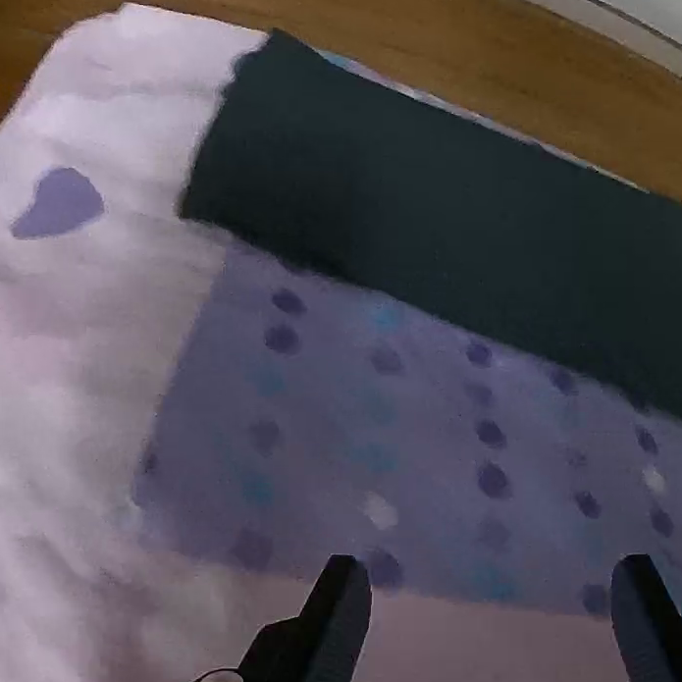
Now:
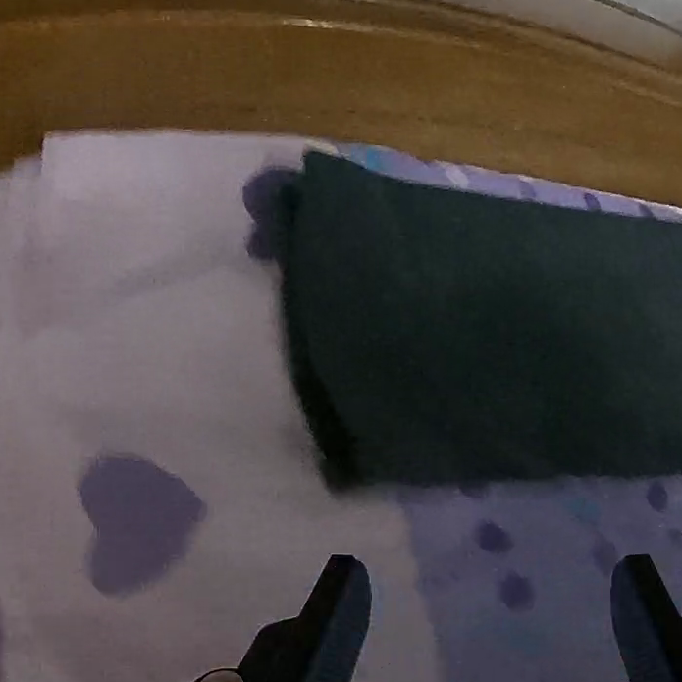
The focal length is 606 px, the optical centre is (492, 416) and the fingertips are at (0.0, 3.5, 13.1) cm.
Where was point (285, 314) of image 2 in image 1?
[211, 124]
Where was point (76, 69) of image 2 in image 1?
out of view
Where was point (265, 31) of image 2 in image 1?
out of view
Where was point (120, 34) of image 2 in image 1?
out of view
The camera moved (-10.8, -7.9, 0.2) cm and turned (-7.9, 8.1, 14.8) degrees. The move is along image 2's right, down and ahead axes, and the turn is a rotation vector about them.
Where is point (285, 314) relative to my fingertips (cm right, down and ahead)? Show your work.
In image 1: (211, 124)
Lens distortion: too large to triangulate
Depth by eye ≈ 17.9 cm
Right of the camera ≈ -6.5 cm
Down from the camera ≈ -3.2 cm
From the fingertips = (right, down, depth) − fingertips = (-6.5, -3.2, 17.9) − (0.0, 3.5, 13.1) = (-6.5, -6.7, 4.8) cm
Between the fingers? no
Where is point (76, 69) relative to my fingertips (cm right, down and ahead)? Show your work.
In image 1: out of view, so can't triangulate
Depth by eye ≈ 15.2 cm
Right of the camera ≈ -15.0 cm
Down from the camera ≈ -12.5 cm
From the fingertips = (right, down, depth) − fingertips = (-15.0, -12.5, 15.2) − (0.0, 3.5, 13.1) = (-15.0, -16.0, 2.1) cm
Between the fingers? no
